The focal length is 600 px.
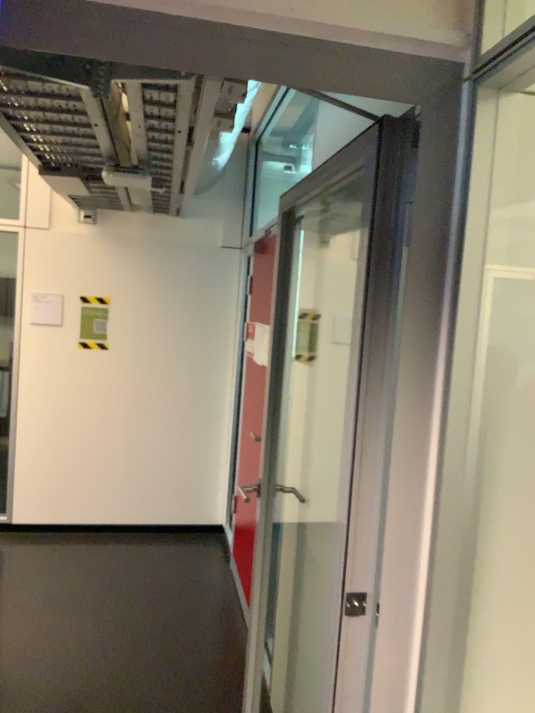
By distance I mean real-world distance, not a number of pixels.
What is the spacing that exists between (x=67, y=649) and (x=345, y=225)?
7.70 ft

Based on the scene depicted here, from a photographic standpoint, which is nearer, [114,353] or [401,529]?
[401,529]

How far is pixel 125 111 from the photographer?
6.54ft

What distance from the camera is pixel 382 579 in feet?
4.16

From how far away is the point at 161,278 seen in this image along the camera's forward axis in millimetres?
4316

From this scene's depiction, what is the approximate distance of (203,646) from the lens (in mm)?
2965

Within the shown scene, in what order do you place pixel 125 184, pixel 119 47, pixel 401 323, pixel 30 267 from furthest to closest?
pixel 30 267
pixel 125 184
pixel 401 323
pixel 119 47

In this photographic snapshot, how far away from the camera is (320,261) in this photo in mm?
2182

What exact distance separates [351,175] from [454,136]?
35cm

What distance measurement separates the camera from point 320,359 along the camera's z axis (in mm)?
2090

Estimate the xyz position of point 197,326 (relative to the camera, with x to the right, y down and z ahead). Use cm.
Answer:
(-50, -17, 438)

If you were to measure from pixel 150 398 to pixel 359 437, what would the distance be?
10.7 feet

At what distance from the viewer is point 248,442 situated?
389cm

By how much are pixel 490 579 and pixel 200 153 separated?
6.19 feet

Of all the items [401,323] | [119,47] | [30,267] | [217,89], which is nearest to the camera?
[119,47]

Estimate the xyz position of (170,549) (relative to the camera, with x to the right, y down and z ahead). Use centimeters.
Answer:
(-66, 138, 413)

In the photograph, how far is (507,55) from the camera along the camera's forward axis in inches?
41.5

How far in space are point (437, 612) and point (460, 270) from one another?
0.68 m

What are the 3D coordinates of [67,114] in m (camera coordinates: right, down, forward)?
(-0.70, -0.82, 2.09)

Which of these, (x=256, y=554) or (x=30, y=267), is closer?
(x=256, y=554)

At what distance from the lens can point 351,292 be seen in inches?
77.8

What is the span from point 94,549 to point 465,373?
3543 millimetres

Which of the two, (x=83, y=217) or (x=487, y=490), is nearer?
(x=487, y=490)
